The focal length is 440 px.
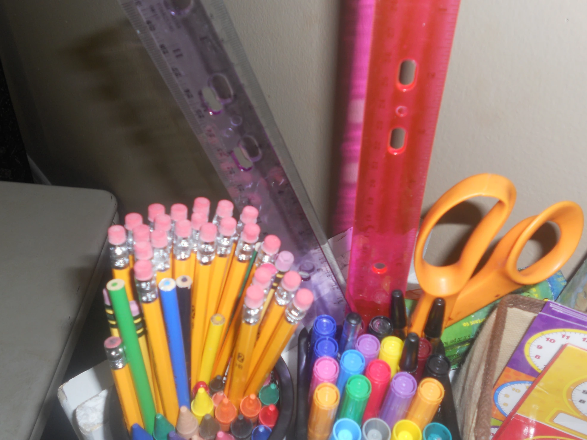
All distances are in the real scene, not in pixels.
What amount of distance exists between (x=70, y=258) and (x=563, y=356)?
0.68 metres

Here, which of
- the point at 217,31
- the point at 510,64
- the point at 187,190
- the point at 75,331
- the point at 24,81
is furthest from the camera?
the point at 24,81

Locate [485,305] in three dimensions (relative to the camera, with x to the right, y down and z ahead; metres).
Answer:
(0.16, 0.07, 0.37)

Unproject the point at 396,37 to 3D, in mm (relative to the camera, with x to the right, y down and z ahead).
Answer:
(61, -108, 256)

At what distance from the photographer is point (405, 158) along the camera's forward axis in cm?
30

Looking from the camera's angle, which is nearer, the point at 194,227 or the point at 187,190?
the point at 194,227

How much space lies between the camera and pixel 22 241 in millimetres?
720

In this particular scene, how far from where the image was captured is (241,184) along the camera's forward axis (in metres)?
0.33

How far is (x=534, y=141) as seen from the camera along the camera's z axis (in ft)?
1.13

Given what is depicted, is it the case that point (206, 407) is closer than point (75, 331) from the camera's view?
Yes

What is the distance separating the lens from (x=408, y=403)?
0.99ft

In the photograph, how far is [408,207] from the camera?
327 millimetres

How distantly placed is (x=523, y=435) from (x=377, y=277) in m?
0.17

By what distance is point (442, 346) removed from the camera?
0.34m

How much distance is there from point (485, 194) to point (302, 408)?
209 millimetres

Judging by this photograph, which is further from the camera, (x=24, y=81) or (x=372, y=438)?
(x=24, y=81)

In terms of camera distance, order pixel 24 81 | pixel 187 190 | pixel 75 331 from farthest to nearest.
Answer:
pixel 24 81 > pixel 187 190 > pixel 75 331

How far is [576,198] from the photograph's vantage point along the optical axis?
343 millimetres

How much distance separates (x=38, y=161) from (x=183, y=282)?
4.89 ft

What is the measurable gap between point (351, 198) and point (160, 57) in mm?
301

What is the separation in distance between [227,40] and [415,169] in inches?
5.9

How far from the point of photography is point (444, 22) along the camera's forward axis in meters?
0.25

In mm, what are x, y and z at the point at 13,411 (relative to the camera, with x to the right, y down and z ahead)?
(-328, 224, 516)
